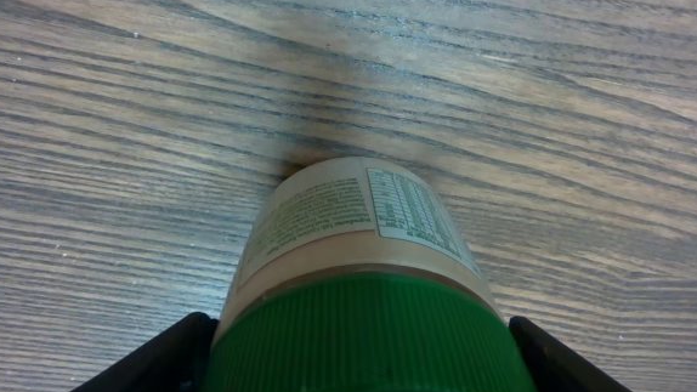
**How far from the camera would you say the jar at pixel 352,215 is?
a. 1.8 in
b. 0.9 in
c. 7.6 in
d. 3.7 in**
d.

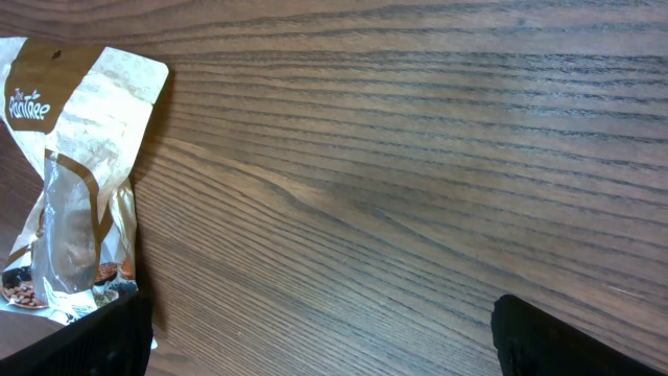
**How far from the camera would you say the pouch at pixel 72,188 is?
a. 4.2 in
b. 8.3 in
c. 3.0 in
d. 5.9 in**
b.

